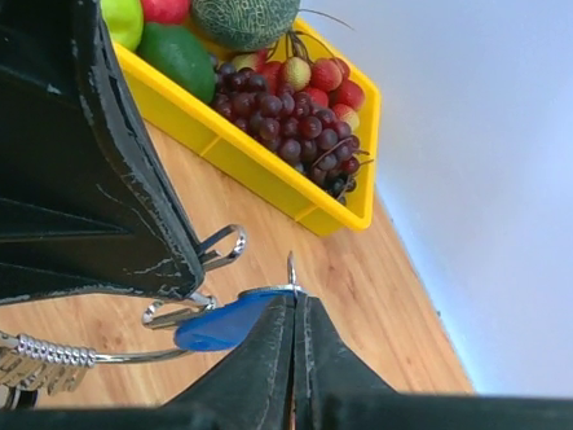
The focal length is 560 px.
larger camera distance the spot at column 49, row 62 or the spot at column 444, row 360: the spot at column 444, row 360
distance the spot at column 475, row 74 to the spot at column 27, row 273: 63.8 cm
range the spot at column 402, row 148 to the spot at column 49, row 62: 68.8 cm
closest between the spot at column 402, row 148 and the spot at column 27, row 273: the spot at column 27, row 273
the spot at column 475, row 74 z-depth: 67.3 cm
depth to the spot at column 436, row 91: 70.5 cm
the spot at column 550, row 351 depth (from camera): 65.6 cm
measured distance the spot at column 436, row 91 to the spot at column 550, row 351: 34.9 cm
